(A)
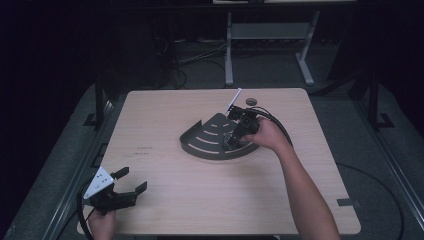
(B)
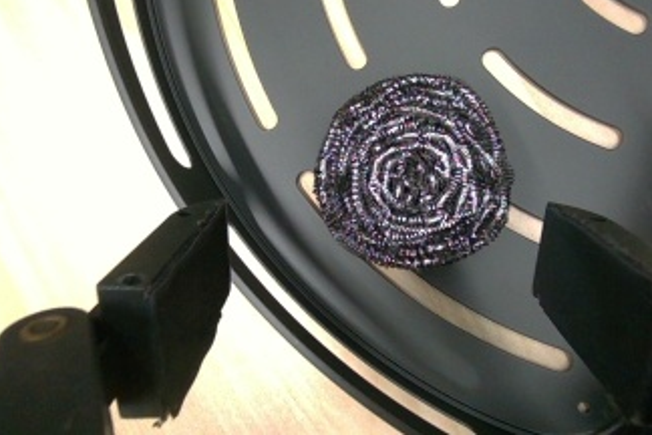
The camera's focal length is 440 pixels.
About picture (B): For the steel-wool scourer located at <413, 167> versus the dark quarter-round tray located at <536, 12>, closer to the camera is the steel-wool scourer.
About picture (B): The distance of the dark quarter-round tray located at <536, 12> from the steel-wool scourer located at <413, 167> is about 3.2 inches.
